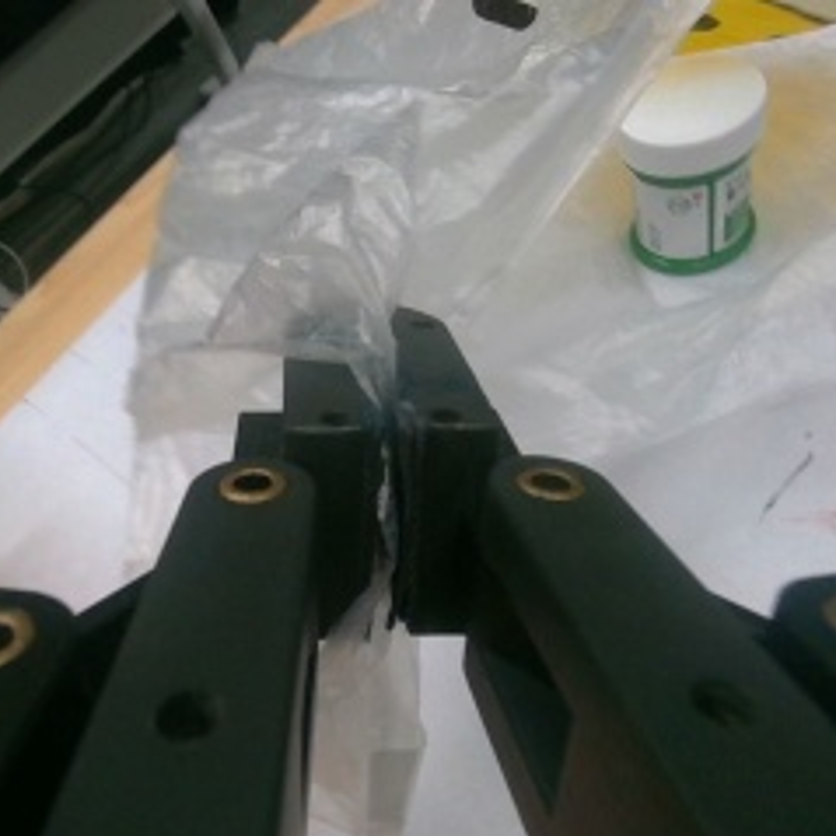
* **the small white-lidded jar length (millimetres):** 64
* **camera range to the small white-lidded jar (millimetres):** 215
